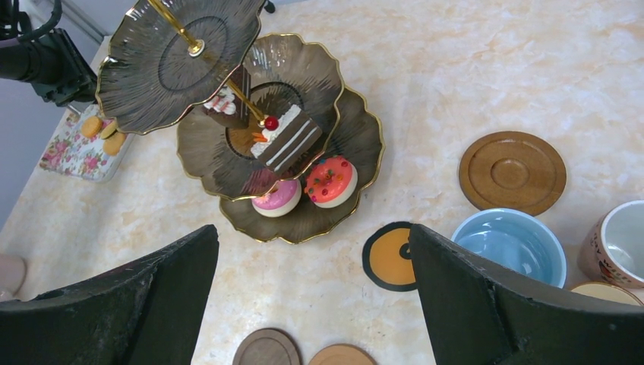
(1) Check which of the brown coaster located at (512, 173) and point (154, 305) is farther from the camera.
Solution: the brown coaster located at (512, 173)
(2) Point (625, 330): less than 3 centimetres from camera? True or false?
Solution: false
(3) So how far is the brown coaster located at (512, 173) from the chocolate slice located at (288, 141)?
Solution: 26.4 centimetres
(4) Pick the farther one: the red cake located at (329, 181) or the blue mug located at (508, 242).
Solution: the red cake
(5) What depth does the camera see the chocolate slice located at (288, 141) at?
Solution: 31.2 centimetres
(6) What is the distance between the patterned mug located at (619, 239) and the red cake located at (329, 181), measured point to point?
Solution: 29.3 centimetres
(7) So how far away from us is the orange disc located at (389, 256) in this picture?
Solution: 39.1 centimetres
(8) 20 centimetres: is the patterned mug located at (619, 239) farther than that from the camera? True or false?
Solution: true
